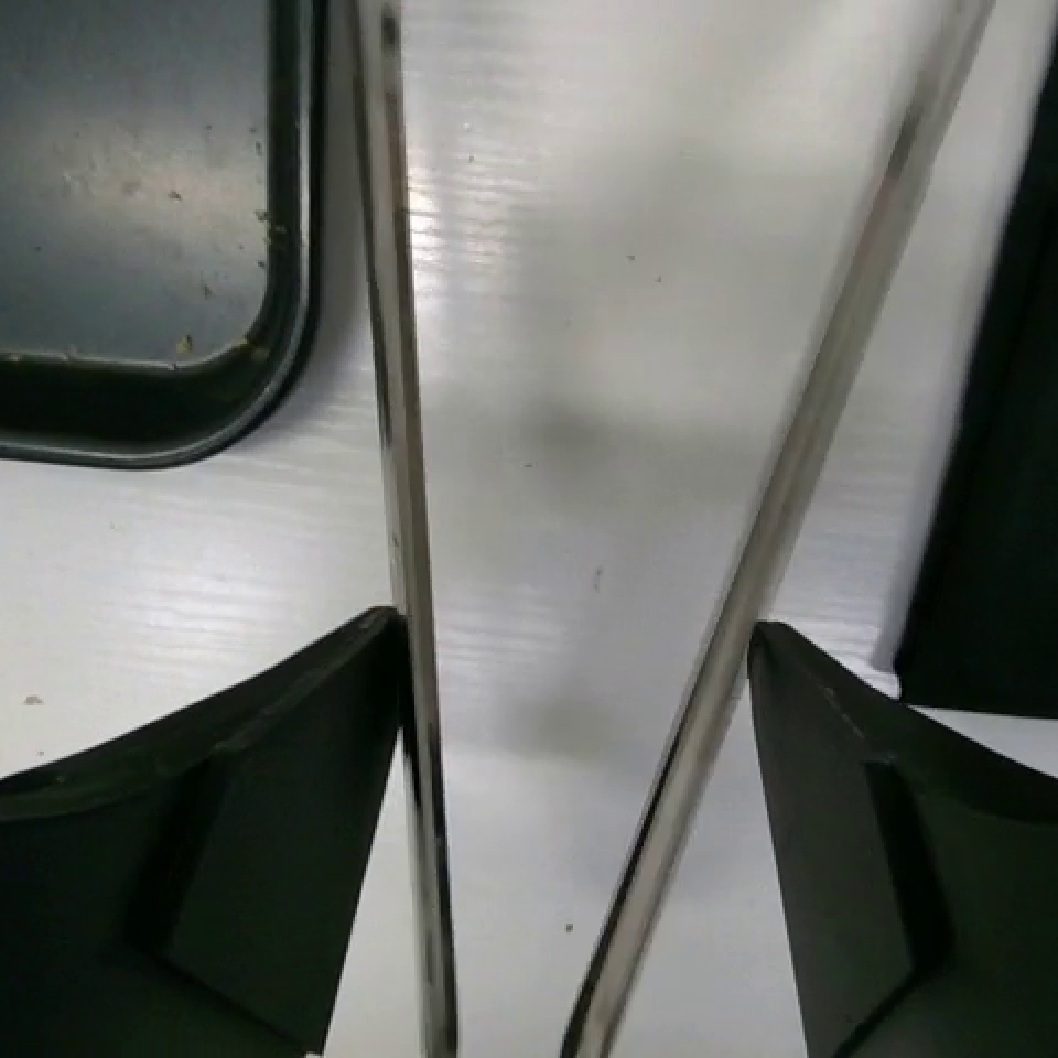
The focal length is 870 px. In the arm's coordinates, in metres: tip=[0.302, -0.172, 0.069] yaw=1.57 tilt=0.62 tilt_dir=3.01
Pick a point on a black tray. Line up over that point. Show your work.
Black tray: pixel (111, 155)
Where the gripper would land: (562, 548)
Error right in the picture: about -0.088 m
Error up in the picture: about 0.084 m
Picture right, in the arm's axes = (cos(yaw), sin(yaw)) = (cos(1.57), sin(1.57)) = (0.001, 1.000)
Picture up, in the arm's axes = (-sin(yaw), cos(yaw)) = (-1.000, 0.001)
Move = error right * picture right + error up * picture up = -0.088 * (0.001, 1.000) + 0.084 * (-1.000, 0.001) = (-0.084, -0.088) m
New position = tip + move = (0.302, -0.172) + (-0.084, -0.088) = (0.218, -0.260) m
Distance to move = sqrt((-0.084)^2 + (-0.088)^2) = 0.122 m
Already lined up (within 0.02 m)? 0.122 >= 0.02, so no
